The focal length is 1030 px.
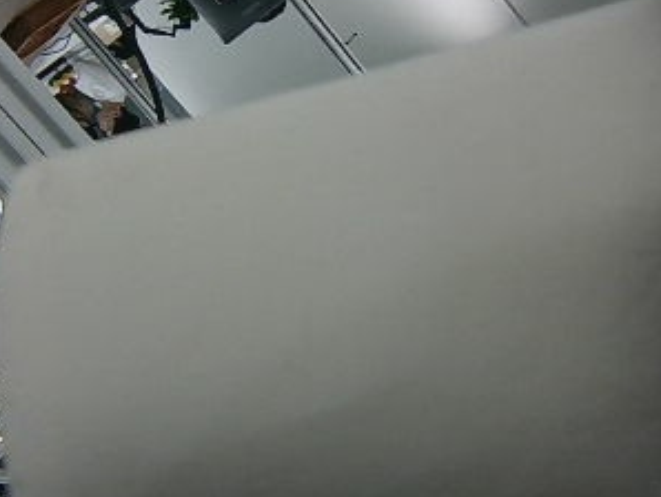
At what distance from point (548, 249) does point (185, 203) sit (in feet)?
0.134

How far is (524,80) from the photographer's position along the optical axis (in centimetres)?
10.4

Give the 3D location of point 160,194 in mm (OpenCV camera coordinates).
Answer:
(-19, -6, 117)

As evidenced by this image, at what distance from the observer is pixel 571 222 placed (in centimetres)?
9.8

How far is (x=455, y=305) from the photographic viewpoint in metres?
0.101

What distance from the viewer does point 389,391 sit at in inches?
4.05

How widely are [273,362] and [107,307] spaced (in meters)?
0.021

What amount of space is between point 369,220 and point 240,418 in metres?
0.024

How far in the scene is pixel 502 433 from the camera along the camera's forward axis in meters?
0.102

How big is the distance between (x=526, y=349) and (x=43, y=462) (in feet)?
0.178

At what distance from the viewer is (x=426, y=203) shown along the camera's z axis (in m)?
0.103

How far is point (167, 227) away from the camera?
0.373 ft

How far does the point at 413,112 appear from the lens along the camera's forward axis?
10.8 cm

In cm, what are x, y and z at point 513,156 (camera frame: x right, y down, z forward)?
(1.8, -0.9, 10.1)

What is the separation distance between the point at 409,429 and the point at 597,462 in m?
0.019

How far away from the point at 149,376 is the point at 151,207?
0.019 m

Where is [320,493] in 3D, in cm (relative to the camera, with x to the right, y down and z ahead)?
(-0.1, 2.5, 10.8)

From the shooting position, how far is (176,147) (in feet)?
0.397
